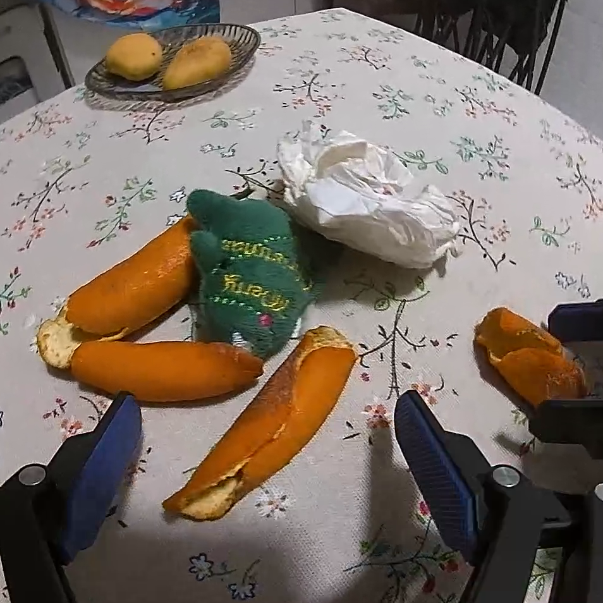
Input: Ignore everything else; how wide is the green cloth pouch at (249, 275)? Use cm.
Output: 4.3 centimetres
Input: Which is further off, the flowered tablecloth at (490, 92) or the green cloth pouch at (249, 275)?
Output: the flowered tablecloth
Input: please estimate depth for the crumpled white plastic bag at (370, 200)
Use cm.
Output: 12.3 centimetres
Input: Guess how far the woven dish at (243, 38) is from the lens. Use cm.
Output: 29.9 centimetres
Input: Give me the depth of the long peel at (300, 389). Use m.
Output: 0.118 metres
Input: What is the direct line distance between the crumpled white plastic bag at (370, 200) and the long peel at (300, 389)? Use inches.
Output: 2.6 inches
